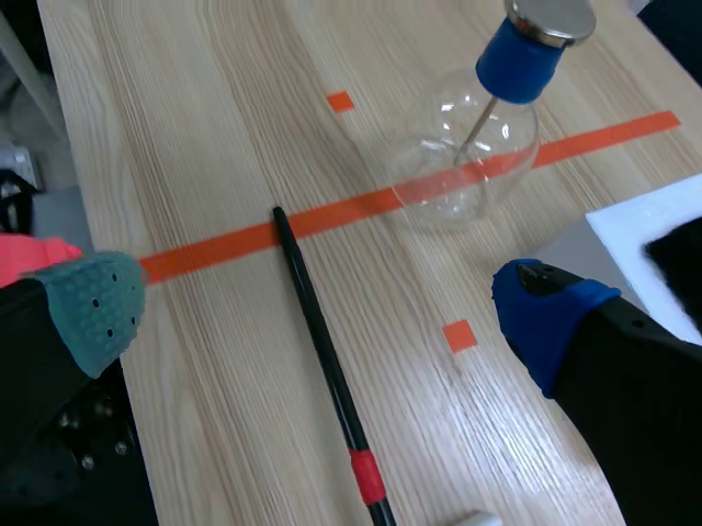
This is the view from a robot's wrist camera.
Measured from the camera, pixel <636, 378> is 7.1 centimeters away.
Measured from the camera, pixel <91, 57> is 34.2 centimeters away.
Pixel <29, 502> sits 21.7 centimeters from the camera.
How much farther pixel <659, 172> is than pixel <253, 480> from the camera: 15.3 centimeters.
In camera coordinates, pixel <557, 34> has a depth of 19.9 centimeters.
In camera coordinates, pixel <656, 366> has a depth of 6.7 centimeters.
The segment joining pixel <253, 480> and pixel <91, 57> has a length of 34.4 centimeters.
